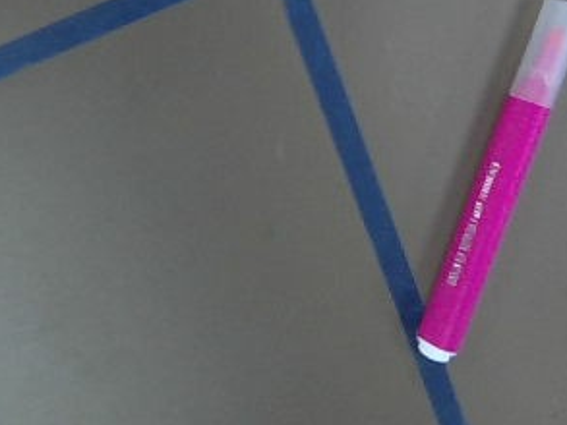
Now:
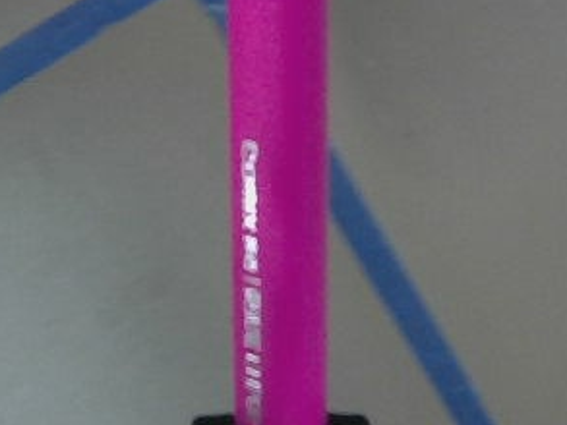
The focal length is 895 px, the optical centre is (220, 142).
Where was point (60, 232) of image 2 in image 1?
[137, 147]
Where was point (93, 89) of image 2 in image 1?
[183, 38]
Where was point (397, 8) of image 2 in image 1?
[419, 9]
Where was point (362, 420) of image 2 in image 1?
on the gripper
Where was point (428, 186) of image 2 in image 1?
[420, 147]
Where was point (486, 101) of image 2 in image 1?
[472, 88]
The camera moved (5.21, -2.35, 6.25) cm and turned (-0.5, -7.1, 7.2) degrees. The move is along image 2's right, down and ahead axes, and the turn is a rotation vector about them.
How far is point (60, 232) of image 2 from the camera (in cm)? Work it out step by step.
Same point in image 1: (137, 147)
Lens distortion: small
Corrected for the turn = (137, 147) rotated by (0.5, 7.1, -7.2) degrees = (249, 143)
Parallax in x = 249 - 60 = 189 px
Pixels from centre = 249 - 220 = 29 px
Depth = (focal length * move right - pixels from centre * move ahead) / parallax = (895 * 5.21 - 29 * 6.25) / 189 = (4662.95 - 181.25) / 189 = 4481.7 / 189 = 23.7 cm
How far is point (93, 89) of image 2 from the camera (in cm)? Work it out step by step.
Same point in image 1: (183, 38)
Lens distortion: small
Corrected for the turn = (183, 38) rotated by (0.5, 7.1, -7.2) degrees = (281, 28)
Parallax in x = 281 - 93 = 188 px
Pixels from centre = 281 - 220 = 61 px
Depth = (focal length * move right - pixels from centre * move ahead) / parallax = (895 * 5.21 - 61 * 6.25) / 188 = (4662.95 - 381.25) / 188 = 4281.7 / 188 = 22.8 cm
